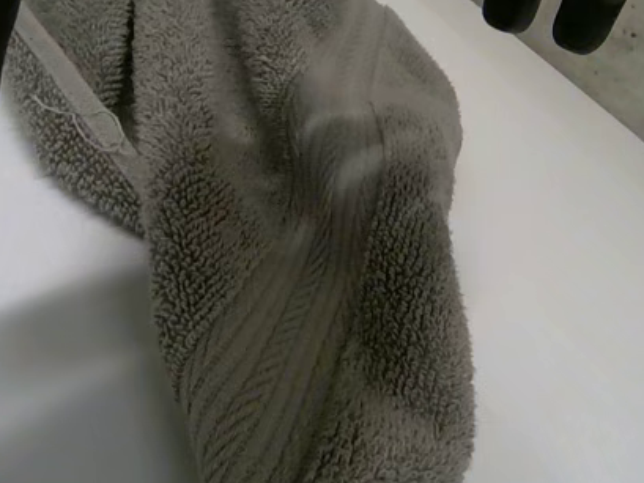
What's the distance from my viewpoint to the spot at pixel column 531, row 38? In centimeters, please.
That's 69.3 cm.
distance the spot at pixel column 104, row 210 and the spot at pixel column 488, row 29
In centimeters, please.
~52.9 cm
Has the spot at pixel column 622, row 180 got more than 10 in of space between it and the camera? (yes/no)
Yes
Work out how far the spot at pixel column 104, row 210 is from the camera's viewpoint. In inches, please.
Its depth is about 11.6 in.
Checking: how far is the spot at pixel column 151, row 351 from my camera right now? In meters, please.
Approximately 0.268 m.
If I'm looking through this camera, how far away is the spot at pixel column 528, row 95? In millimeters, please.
601 mm or so.
